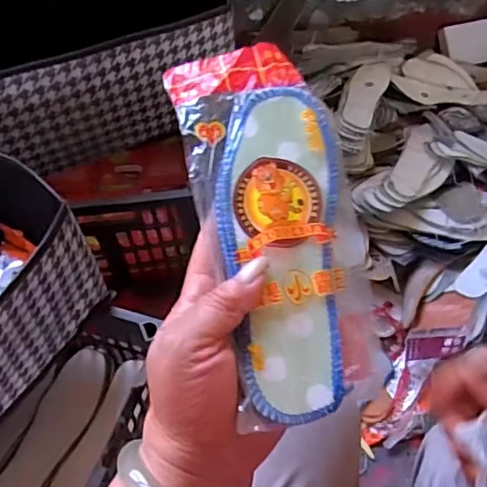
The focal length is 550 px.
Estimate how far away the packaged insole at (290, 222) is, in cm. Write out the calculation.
Edges: (236, 49), (318, 419)
Real size ≈ 20.7 cm
Apparent size = √((318 − 236)² + (419 − 49)²) = 379 px
Depth = focal length × real size ÷ apparent size = 550 × 20.7 ÷ 379 = 30.0 cm
